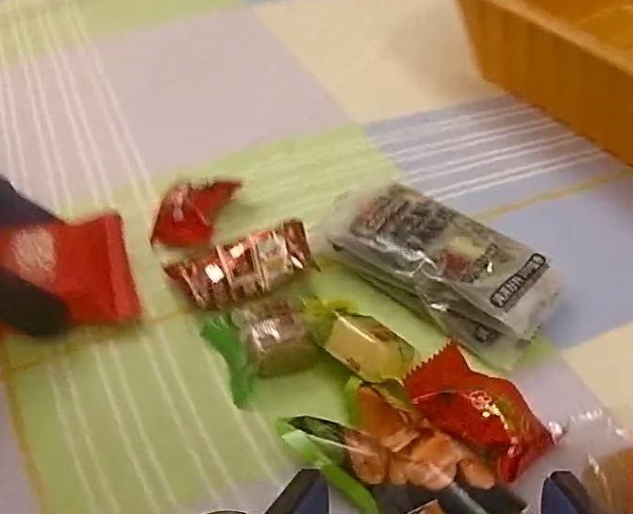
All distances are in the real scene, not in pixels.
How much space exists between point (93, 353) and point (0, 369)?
36mm

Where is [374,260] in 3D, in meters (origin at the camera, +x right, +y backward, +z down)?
(0.019, -0.239, 0.001)

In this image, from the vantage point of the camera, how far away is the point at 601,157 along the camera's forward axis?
1.022 feet

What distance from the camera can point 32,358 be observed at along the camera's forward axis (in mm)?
233

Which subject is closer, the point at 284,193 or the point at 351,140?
the point at 284,193

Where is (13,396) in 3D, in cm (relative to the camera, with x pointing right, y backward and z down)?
(-10.4, -22.2, 4.5)

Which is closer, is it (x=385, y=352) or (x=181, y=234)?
(x=385, y=352)

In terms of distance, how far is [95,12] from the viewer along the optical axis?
0.426 meters

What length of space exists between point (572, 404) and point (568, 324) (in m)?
0.035

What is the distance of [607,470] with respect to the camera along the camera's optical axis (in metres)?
0.182

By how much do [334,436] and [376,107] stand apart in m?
0.194

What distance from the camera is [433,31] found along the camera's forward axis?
396 millimetres

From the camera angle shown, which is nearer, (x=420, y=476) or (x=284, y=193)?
(x=420, y=476)

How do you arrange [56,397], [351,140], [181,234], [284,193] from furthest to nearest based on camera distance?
1. [351,140]
2. [284,193]
3. [181,234]
4. [56,397]

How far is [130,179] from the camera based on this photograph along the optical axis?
300 millimetres

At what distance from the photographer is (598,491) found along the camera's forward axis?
0.592 ft

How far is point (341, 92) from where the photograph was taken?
1.137 ft

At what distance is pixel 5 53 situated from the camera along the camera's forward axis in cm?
39.6

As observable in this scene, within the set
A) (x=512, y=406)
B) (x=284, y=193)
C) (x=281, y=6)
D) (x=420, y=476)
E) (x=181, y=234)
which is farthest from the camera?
(x=281, y=6)

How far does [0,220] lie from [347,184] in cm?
14.1

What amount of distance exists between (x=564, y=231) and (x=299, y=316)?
0.121 meters

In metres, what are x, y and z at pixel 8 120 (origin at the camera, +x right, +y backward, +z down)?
(-0.164, -0.342, -0.073)

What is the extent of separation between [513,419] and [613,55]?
0.158m
